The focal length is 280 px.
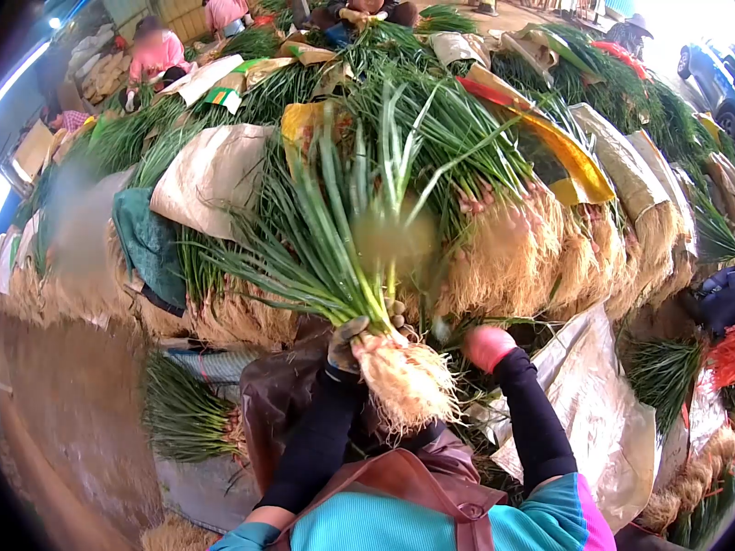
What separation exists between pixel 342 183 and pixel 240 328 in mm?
395

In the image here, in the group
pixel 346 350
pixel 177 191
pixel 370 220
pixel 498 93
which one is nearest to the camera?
pixel 346 350

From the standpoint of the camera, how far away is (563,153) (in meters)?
0.49

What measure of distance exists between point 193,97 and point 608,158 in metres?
1.63

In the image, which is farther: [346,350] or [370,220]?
[370,220]

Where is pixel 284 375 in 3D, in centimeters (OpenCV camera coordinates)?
(-13.4, 16.1, 42.0)

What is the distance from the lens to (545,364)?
61.9 cm

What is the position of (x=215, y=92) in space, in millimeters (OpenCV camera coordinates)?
(-665, -769, 886)

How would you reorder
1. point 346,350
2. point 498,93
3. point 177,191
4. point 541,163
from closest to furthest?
1. point 346,350
2. point 541,163
3. point 498,93
4. point 177,191

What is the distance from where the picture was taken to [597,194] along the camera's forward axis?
45.6 centimetres

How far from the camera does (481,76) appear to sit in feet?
1.91

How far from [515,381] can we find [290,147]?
61.2cm

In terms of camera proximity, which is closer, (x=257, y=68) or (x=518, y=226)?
(x=518, y=226)

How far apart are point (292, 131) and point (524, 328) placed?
0.82 m

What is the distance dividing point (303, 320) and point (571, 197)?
0.60 metres

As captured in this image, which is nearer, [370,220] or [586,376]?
[370,220]

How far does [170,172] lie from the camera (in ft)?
2.04

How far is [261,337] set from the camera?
2.332 feet

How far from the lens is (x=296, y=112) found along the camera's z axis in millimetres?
628

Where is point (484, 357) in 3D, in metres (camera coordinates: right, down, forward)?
(0.184, 0.132, 0.409)

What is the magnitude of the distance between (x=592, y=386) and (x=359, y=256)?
2.582 ft

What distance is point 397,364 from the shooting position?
0.32 m

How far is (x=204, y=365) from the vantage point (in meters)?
0.75
